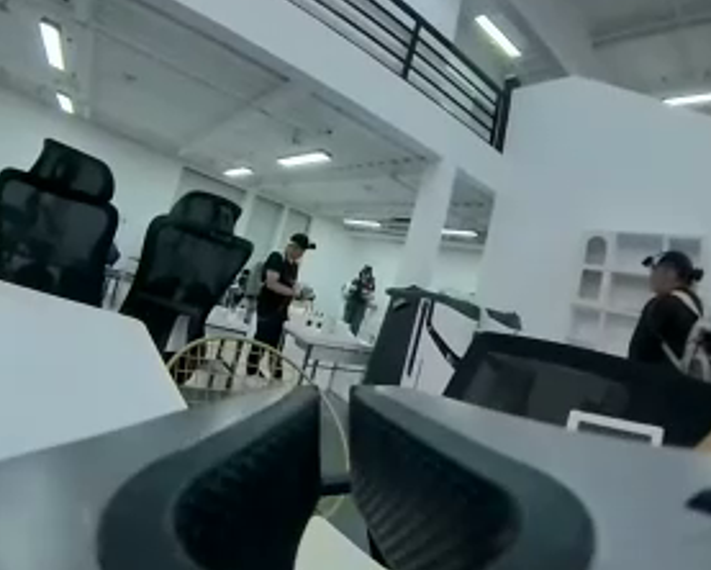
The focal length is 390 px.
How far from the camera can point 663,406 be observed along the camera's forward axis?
0.55m

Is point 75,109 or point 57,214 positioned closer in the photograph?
point 57,214

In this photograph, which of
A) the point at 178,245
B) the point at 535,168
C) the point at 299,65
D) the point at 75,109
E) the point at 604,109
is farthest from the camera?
the point at 75,109

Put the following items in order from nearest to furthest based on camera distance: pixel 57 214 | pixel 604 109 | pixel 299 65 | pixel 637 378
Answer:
1. pixel 637 378
2. pixel 57 214
3. pixel 299 65
4. pixel 604 109

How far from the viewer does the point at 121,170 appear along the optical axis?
5122 millimetres

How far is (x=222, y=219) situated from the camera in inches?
57.77

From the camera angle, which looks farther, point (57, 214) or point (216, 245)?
point (216, 245)

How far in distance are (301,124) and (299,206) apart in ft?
5.83

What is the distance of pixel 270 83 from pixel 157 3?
1.40 metres

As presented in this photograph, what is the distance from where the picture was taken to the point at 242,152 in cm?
505.8

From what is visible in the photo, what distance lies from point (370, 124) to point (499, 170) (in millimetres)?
1802

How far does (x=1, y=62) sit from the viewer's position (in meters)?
3.76

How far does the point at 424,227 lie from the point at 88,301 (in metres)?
2.95

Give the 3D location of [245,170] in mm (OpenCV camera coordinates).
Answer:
(-1592, -1609, 5235)

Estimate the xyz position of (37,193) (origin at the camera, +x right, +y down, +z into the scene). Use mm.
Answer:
(-1042, -248, 1011)

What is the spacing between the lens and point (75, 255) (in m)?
1.18

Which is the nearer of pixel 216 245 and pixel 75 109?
pixel 216 245

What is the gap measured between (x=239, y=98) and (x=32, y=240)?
3.16 metres

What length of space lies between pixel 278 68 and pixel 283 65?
0.266 ft

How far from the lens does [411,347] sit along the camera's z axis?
2933 mm

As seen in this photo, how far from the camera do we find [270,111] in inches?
147.69

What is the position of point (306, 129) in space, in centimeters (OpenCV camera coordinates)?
(-54.1, -172.7, 405.3)

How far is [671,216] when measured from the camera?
2696 millimetres
